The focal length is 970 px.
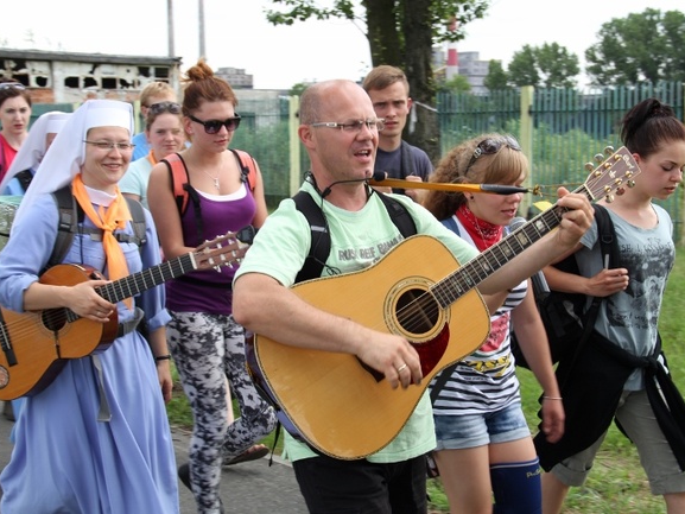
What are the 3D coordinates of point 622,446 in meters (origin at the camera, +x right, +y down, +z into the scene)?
(1.60, 1.09, 5.56)

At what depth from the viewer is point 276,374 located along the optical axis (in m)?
2.84

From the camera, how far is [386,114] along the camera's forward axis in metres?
5.19

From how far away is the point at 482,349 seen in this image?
3732 mm

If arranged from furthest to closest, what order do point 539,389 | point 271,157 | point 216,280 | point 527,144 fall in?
point 271,157 > point 527,144 > point 539,389 > point 216,280

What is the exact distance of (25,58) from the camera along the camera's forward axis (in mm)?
26627

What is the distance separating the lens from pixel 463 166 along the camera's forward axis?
3.96 meters

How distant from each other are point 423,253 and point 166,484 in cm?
176

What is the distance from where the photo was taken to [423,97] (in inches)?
375

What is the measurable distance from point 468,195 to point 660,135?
0.87 meters

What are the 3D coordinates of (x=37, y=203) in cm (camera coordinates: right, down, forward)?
(-124, -22, 397)

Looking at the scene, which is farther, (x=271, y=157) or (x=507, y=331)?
(x=271, y=157)

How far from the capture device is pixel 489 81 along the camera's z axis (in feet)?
233

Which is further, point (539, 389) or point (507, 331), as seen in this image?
point (539, 389)

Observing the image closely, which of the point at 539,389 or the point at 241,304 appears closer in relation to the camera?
the point at 241,304

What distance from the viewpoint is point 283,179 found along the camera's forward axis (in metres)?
20.1

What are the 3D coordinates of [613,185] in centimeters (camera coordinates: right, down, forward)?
(90, -24, 324)

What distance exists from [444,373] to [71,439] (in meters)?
1.62

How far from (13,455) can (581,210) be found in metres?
2.54

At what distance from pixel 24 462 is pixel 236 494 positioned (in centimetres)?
159

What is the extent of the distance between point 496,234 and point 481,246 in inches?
4.3

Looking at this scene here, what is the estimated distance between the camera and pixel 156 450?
4132 millimetres

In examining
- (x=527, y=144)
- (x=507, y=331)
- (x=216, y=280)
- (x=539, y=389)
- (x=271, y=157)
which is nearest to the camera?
(x=507, y=331)
